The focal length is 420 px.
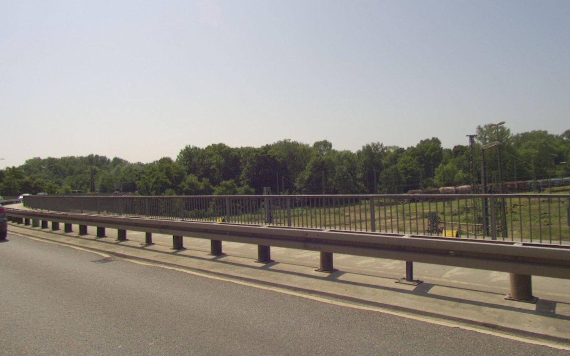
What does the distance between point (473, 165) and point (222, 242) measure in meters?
58.0

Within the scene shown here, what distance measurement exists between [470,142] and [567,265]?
5953cm

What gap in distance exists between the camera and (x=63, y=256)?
1010 centimetres

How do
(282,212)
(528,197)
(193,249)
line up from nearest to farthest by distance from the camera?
(528,197) < (193,249) < (282,212)

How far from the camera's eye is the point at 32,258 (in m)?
9.84

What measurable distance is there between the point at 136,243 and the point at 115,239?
1.73m

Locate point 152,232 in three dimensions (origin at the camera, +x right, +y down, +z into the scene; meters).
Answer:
(-2.97, 1.19, 9.18)

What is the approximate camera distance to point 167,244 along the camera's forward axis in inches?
416

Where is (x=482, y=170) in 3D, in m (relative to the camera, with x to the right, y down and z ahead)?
(7.93, -0.27, 17.14)

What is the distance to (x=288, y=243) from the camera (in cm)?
664

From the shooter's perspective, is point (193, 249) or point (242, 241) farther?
point (193, 249)

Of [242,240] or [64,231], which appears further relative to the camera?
[64,231]

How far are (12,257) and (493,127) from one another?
28835 millimetres

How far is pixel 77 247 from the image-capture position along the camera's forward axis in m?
11.0

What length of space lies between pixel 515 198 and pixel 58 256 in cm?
1006

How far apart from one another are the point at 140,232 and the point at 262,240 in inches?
151

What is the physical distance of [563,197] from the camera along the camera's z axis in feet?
22.3

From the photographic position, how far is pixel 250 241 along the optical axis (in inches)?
282

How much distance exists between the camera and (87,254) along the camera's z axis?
32.9 feet

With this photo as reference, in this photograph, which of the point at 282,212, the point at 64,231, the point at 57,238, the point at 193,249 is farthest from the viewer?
the point at 64,231

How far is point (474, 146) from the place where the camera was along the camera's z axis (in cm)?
5887

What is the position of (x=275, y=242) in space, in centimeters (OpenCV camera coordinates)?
(-16, 103, 676)

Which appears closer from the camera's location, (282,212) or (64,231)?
(282,212)
